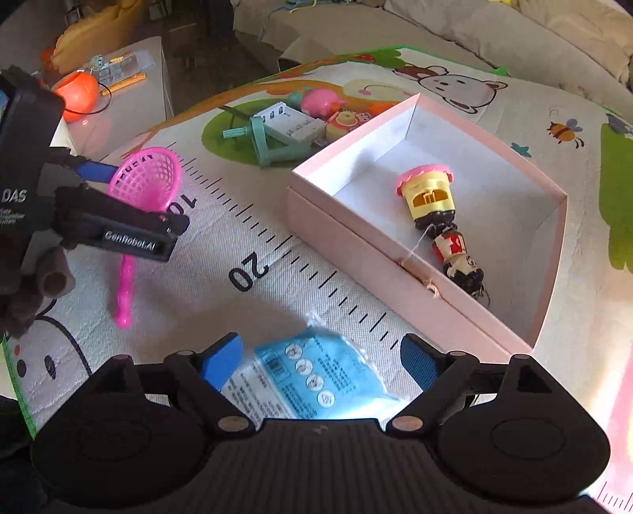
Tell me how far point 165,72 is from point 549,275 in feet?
3.509

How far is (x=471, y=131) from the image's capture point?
257 mm

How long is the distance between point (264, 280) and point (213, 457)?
0.184 meters

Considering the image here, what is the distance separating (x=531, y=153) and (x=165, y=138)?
1.788 ft

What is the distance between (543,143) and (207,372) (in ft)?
1.803

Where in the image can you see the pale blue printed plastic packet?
[312,379]

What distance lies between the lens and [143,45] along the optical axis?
82.9cm

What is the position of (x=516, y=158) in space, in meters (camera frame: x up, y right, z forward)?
(0.111, 0.200, 0.238)

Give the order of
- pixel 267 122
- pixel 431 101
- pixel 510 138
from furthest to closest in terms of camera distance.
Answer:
pixel 510 138 → pixel 267 122 → pixel 431 101

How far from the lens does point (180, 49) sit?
115.4 centimetres

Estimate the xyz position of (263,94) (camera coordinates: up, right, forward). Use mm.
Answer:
(249, -83, 365)

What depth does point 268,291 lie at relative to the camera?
0.725 ft

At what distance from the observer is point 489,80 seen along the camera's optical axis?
514 millimetres

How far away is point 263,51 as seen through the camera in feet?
3.694

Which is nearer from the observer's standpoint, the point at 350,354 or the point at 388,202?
the point at 350,354

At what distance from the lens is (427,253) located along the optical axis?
0.804 ft

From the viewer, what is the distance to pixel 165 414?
0.176 ft

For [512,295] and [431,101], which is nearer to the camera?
[512,295]
